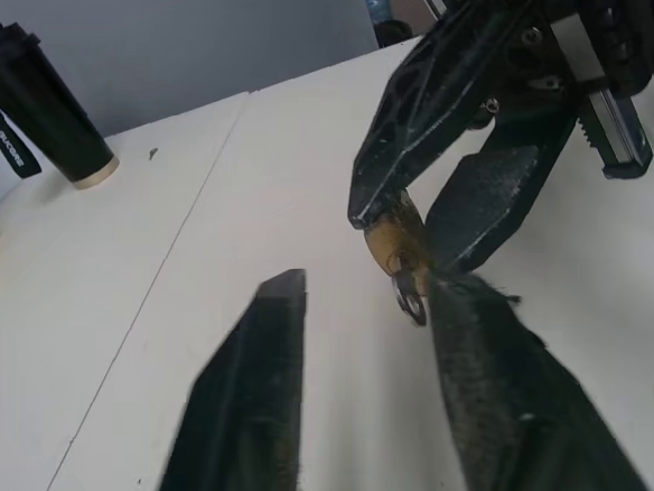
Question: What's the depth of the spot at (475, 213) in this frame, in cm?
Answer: 11.6 centimeters.

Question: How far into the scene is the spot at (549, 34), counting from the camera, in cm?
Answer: 11.0 centimeters.

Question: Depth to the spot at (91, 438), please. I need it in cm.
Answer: 25.3 centimeters.

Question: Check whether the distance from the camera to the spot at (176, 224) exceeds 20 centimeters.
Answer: Yes.

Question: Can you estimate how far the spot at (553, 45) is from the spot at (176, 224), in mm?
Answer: 345 millimeters.

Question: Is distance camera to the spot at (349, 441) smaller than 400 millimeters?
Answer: Yes.

